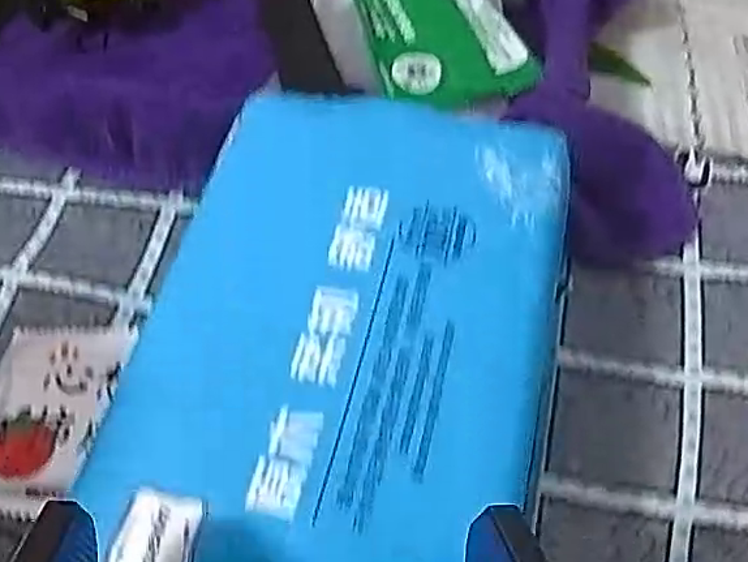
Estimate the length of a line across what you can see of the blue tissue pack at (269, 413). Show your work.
Actual span: about 8.6 cm
Opposite edges: (117, 387), (538, 461)
Span in the image = sqrt((538 - 117)^2 + (461 - 387)^2) = 427 px
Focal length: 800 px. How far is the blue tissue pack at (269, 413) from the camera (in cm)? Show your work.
Depth = focal length * actual span / span in the image = 800 * 8.6 / 427 = 16.1 cm
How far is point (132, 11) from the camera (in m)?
0.332
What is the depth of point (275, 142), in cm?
19.9
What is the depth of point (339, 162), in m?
0.190
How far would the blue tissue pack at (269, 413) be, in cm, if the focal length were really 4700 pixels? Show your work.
Depth = focal length * actual span / span in the image = 4700 * 8.6 / 427 = 94.7 cm
